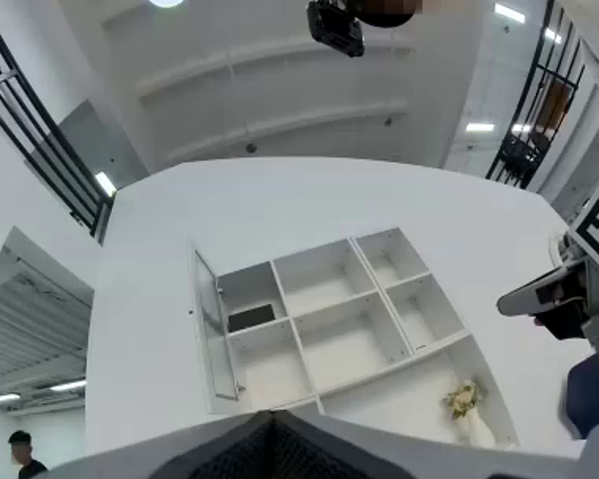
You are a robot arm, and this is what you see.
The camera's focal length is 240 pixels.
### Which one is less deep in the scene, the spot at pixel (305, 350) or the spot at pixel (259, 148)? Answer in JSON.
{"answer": "spot at pixel (305, 350)"}

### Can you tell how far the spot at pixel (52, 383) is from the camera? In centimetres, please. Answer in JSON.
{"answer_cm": 211.6}

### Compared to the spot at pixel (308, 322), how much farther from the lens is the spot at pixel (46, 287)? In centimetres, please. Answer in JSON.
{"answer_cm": 30.9}

